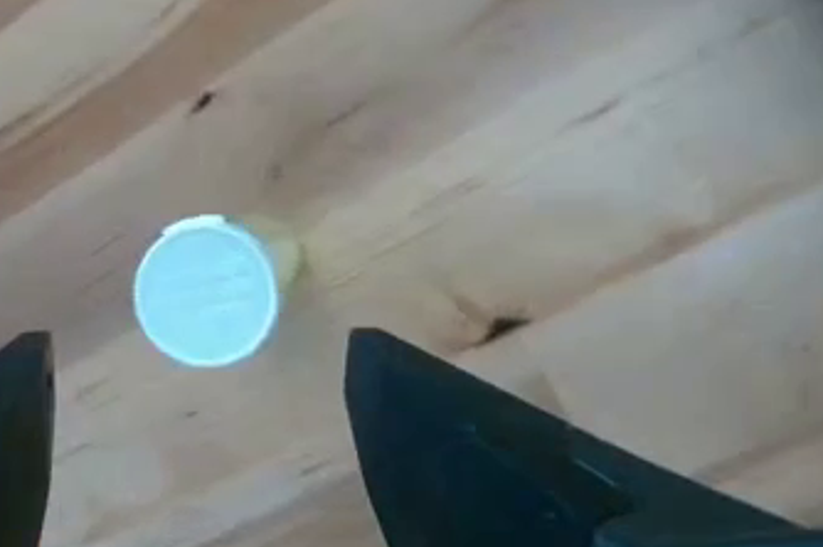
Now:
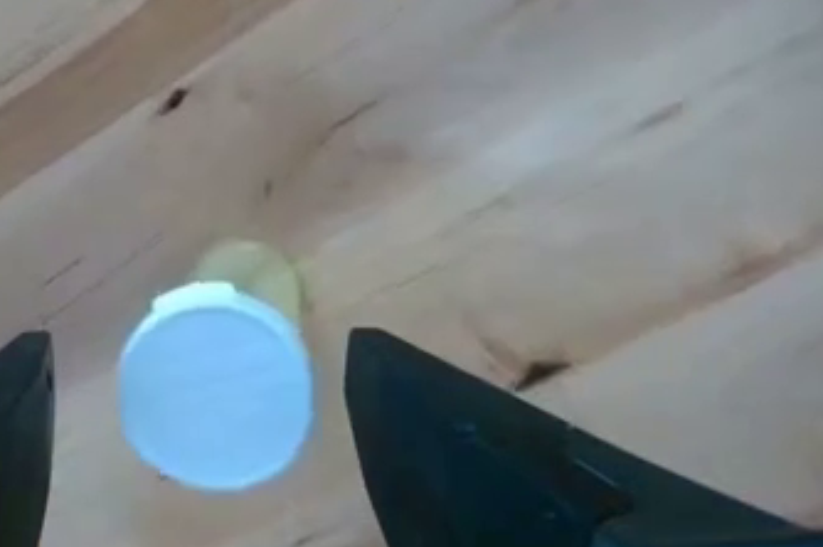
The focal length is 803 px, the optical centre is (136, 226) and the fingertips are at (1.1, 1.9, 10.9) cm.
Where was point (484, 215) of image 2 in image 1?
[450, 194]
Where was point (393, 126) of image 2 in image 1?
[378, 123]
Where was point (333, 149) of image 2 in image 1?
[329, 141]
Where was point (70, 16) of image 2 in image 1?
[122, 36]
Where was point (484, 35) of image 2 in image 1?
[450, 48]
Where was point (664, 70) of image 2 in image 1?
[600, 72]
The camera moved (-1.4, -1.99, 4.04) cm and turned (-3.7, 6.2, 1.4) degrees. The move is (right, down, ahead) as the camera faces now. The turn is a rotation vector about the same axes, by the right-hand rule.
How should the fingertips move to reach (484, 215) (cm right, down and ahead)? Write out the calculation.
Match in image 1: (450, 194)
Lens distortion: small
With the camera's turn undone = (450, 194) rotated by (3.7, -6.2, -1.4) degrees = (353, 137)
Parallax in x = 353 - 484 = -131 px
Pixels from centre = 353 - 136 = 217 px
Depth = (focal length * move right - pixels from centre * move ahead) / parallax = (803 * (-1.4) - 217 * 4.04) / (-131) = (-1124.2 - 876.68) / (-131) = -2000.88 / (-131) = 15.3 cm
Right of the camera = (x - centre x) * depth / focal length = (484 - 136) * 15.3 / 803 = 6.6 cm
Down from the camera = (y - centre y) * depth / focal length = (215 - 226) * 15.3 / 803 = -0.2 cm
Offset = (right, down, depth) - fingertips = (6.6, -0.2, 15.3) - (1.1, 1.9, 10.9) = (5.5, -2.1, 4.4) cm
Would closing now pinch that exact spot? no
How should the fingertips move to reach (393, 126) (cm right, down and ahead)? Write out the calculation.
Match in image 1: (378, 123)
Lens distortion: small
With the camera's turn undone = (378, 123) rotated by (3.7, -6.2, -1.4) degrees = (285, 68)
Parallax in x = 285 - 393 = -108 px
Pixels from centre = 285 - 136 = 149 px
Depth = (focal length * move right - pixels from centre * move ahead) / parallax = (803 * (-1.4) - 149 * 4.04) / (-108) = (-1124.2 - 601.96) / (-108) = -1726.16 / (-108) = 16.0 cm
Right of the camera = (x - centre x) * depth / focal length = (393 - 136) * 16.0 / 803 = 5.1 cm
Down from the camera = (y - centre y) * depth / focal length = (126 - 226) * 16.0 / 803 = -2.0 cm
Offset = (right, down, depth) - fingertips = (5.1, -2.0, 16.0) - (1.1, 1.9, 10.9) = (4.0, -3.9, 5.1) cm
Would closing now pinch that exact spot? no
